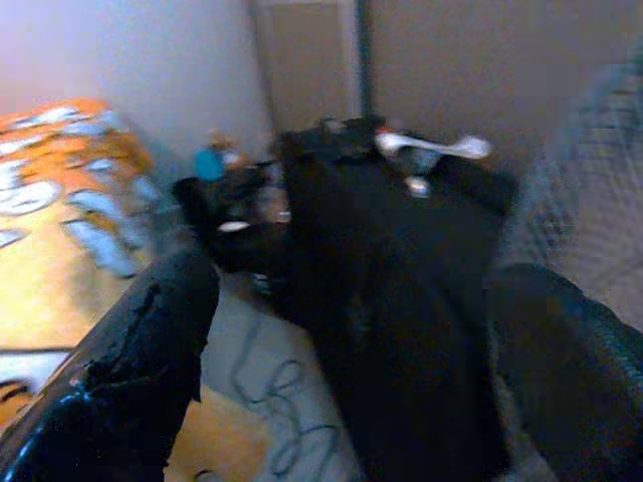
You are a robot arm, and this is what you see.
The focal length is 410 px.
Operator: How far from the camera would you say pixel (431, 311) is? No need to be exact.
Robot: ~40cm
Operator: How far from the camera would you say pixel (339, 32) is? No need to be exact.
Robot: ~96cm
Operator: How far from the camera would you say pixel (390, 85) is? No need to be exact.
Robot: ~92cm
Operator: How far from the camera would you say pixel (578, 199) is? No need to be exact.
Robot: ~22cm
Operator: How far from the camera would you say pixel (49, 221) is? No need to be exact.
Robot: ~64cm
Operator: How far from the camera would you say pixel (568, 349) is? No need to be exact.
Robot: ~7cm
